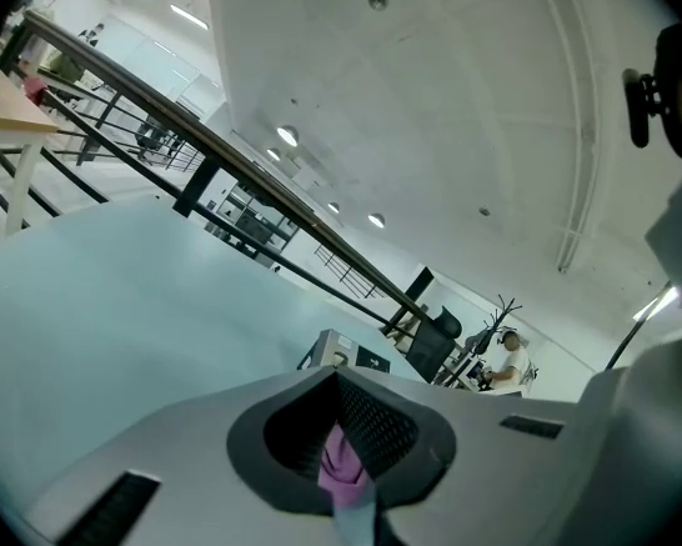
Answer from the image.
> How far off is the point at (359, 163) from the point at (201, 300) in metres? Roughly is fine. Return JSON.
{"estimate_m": 5.0}
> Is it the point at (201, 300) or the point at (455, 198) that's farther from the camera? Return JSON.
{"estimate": "point at (455, 198)"}
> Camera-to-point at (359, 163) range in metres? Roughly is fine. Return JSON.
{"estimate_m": 4.4}
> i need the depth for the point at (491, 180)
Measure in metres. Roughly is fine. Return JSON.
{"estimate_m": 2.5}
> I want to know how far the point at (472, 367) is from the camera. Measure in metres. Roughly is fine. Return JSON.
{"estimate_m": 4.1}
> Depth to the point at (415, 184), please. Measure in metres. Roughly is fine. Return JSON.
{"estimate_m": 3.8}
